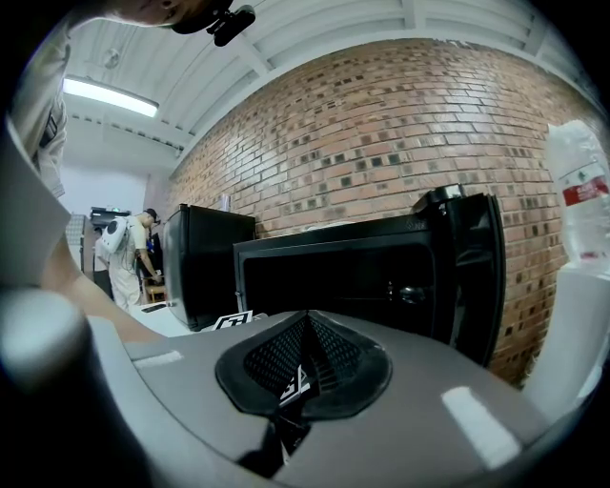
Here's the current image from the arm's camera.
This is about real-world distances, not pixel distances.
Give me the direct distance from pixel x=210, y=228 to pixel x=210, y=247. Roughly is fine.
8 centimetres
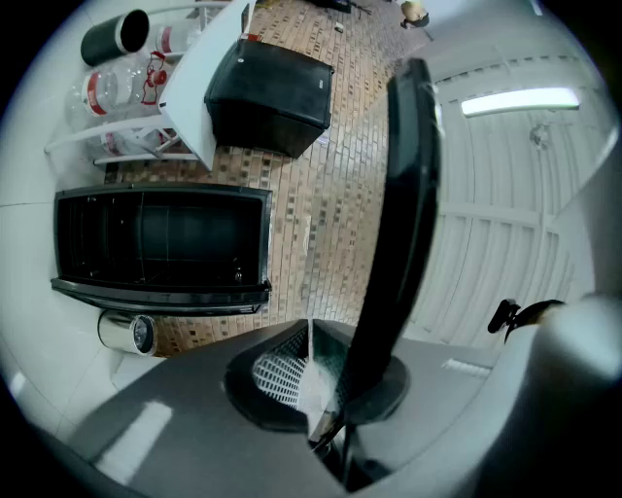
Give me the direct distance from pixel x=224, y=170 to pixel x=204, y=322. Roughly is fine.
99 centimetres
